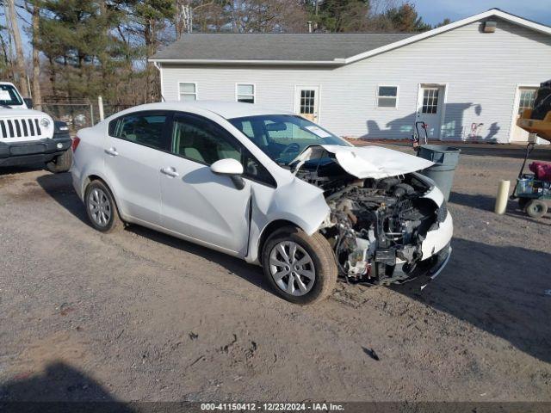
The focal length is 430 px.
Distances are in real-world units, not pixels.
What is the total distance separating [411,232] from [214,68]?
1667 cm

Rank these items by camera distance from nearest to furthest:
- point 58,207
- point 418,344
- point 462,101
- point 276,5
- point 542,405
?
point 542,405
point 418,344
point 58,207
point 462,101
point 276,5

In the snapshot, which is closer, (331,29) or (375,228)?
(375,228)

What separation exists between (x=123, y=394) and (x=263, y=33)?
69.6 ft

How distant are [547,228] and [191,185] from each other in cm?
506

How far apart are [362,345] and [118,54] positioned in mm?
24884

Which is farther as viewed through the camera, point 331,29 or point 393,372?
point 331,29

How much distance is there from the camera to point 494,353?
319 cm

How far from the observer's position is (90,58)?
78.2 feet

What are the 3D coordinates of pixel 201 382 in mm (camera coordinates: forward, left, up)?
(2850, 496, -1172)

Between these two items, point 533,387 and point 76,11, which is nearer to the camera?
point 533,387

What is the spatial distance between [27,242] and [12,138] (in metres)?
3.64

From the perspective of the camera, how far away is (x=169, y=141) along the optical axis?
15.0ft

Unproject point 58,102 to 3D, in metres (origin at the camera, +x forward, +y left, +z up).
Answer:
(23.88, 12.08, 5.79)

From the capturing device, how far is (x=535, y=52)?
16.9 m

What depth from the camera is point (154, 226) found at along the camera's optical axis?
4.90 metres

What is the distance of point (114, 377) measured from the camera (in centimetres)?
288

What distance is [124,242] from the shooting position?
529 cm

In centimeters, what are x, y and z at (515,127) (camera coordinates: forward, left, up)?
(1772, -992, 326)

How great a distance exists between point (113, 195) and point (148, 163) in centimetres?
85

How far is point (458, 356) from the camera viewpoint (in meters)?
3.15

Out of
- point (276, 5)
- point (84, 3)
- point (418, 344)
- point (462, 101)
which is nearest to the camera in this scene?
point (418, 344)

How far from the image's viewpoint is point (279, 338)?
3336mm
